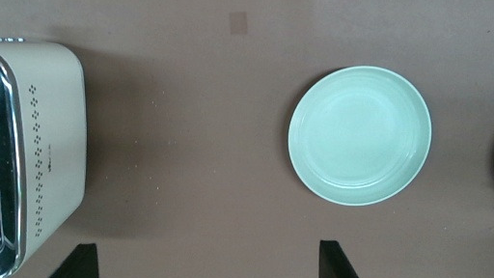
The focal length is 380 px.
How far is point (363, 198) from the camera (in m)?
0.54
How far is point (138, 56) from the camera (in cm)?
51.9
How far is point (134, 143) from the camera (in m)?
0.54
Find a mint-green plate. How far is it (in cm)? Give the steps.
Pixel: (359, 139)
Edge pixels: (288, 135), (430, 135)
Apparent size = 430 - 288 = 142 px
Physical size ≈ 19.9 cm
Distance from the camera = focal length × physical size / apparent size = 380 × 19.9 / 142 = 53.3 cm
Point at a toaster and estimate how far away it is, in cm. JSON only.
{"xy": [5, 100], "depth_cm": 34.5}
